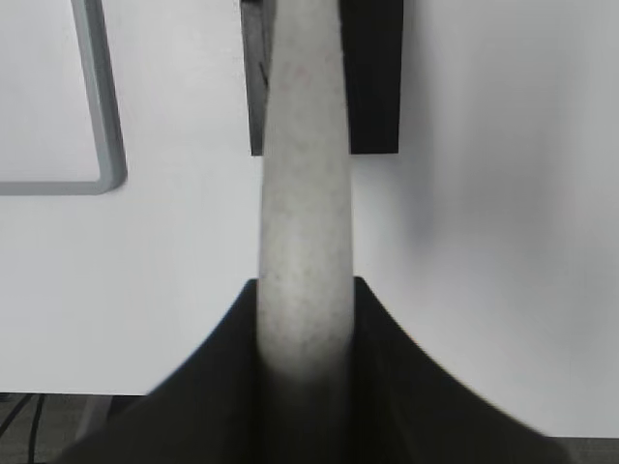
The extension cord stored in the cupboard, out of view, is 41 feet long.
<question>Camera-to-surface at (386, 156) range (m)?</question>
<answer>0.259 metres</answer>
<question>Are the camera and the point @ (305, 194) less than 0.051 metres apart? (Y/N)</question>
<answer>N</answer>
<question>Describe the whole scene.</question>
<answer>A long grey bar runs down the middle of the view above a white surface. Behind its upper part is a black object with straight edges, and a grey-edged panel with a rounded corner sits at the upper left. A dark, blurry shape spreads out on both sides of the bar at the bottom.</answer>
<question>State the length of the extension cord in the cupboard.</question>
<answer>The extension cord in the cupboard is 41 feet long.</answer>
<question>Determine whether the surface at (449, 28) is positioned farther from the camera than the surface at (540, 282). (Y/N)</question>
<answer>N</answer>
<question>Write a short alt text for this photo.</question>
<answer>Blurry grey bar over a white surface</answer>
<question>Tell me the distance from the viewpoint to the point @ (371, 77). (Unit: m)</question>
<answer>0.215 metres</answer>
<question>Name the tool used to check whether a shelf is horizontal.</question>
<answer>A spirit level</answer>
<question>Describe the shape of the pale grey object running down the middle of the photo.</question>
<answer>It is a long, narrow bar that looks wider toward the bottom of the photo.</answer>
